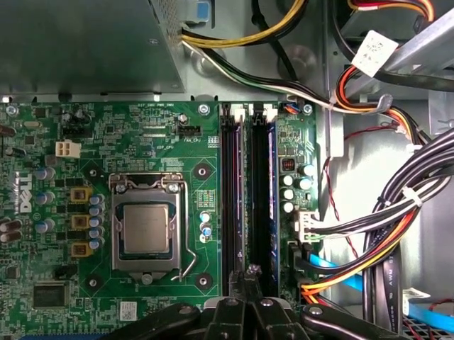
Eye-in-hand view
- Does the processor socket have a width larger than 2.8 in? Return a boolean.
- false
- How far does the camera sit from the processor socket? Tell me briefly.
- Roughly 7.4 in from the viewpoint.
- From the camera, how far is the green motherboard? Tell me briefly.
- 7.6 in or so.
